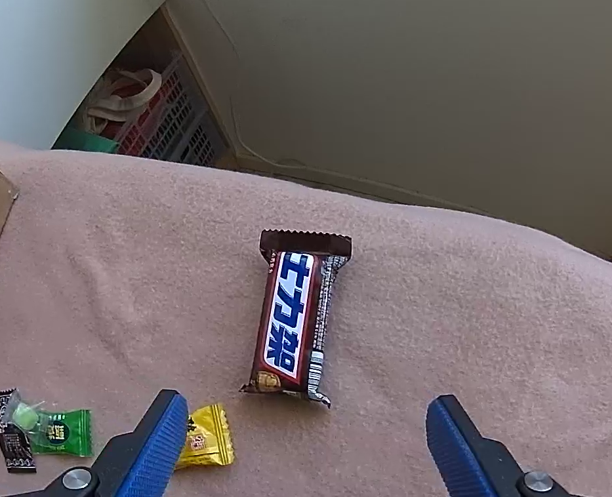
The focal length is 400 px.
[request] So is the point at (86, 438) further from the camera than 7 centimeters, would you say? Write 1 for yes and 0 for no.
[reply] 1
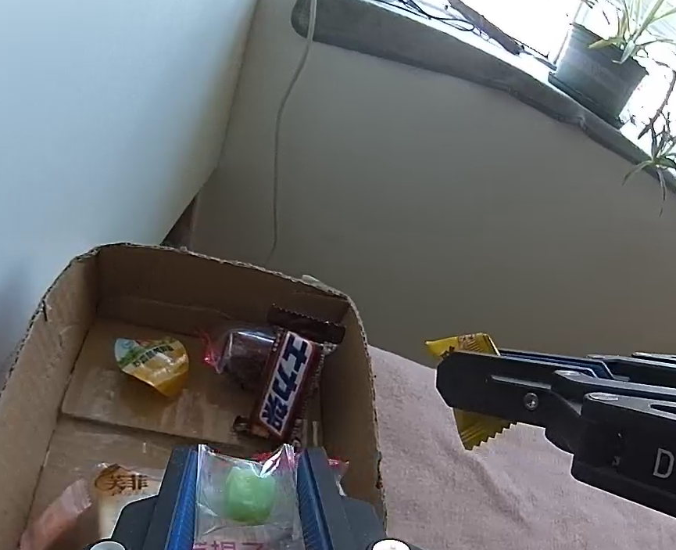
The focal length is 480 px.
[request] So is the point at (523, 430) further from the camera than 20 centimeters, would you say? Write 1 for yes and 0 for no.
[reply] 1
